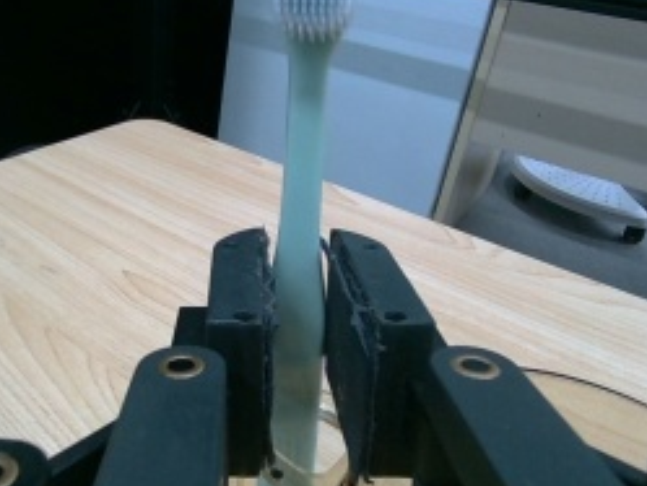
### Estimate how far from the lens point (643, 170) is. (Unit: centimeters)
124.1 cm

### I'd like the distance from the camera to point (476, 141). (Unit: centimeters)
137.5 cm

### Could you check if point (367, 432) is closer to the camera than 5 cm? Reply YES or NO.
NO

### From the camera's point of view, is point (61, 331) or the toothbrush handle near (300, 253) farther away?
point (61, 331)

### Which has more distance from the camera: point (193, 419) or point (632, 209)?
point (632, 209)

### Tell me the distance from the viewpoint to point (367, 152). (Unit: centimeters)
147.2 cm

### Tell me how far it is between the toothbrush handle near (300, 253) and point (476, 141). (Unit: centimeters)
134.6 cm

